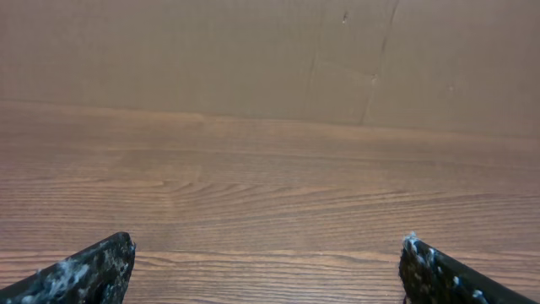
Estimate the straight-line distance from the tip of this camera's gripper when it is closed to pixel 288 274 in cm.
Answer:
20.9

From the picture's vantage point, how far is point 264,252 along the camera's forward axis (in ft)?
0.994

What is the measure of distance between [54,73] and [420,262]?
673 millimetres

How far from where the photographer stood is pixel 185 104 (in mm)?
587

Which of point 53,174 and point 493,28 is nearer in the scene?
point 53,174

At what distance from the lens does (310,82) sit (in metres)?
0.597

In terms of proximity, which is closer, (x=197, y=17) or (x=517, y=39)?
(x=197, y=17)

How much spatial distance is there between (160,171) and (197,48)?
0.875 ft

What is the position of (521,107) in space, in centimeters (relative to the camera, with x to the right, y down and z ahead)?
(63.4, -11.3, 68.8)

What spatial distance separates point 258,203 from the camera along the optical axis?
1.213 ft

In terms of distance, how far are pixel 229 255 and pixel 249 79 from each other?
0.389m

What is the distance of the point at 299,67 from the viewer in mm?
580

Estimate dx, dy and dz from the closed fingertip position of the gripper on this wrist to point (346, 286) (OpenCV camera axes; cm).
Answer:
(7.8, 10.3, 18.2)

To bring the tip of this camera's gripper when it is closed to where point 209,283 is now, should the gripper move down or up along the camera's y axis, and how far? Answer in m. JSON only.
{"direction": "down", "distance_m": 0.092}

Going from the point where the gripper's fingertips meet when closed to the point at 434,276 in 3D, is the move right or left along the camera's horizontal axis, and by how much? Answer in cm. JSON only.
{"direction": "right", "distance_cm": 4.7}

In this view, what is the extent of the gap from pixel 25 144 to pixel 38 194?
143 mm

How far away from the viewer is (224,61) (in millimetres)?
556

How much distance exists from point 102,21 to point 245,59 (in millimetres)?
268

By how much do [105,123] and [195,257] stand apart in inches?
14.38

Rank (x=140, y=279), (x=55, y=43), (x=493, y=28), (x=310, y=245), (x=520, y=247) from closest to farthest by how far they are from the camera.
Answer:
(x=140, y=279)
(x=310, y=245)
(x=520, y=247)
(x=55, y=43)
(x=493, y=28)

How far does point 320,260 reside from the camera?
0.302 m

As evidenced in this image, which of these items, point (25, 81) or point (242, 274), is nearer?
point (242, 274)

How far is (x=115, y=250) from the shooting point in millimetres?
84

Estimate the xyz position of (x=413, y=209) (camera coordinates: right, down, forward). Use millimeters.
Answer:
(208, 84, 398)

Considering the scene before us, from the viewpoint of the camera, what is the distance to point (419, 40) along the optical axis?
579 millimetres

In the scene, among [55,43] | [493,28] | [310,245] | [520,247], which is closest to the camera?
[310,245]

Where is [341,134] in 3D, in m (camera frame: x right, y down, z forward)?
(0.153, -0.039, 0.595)
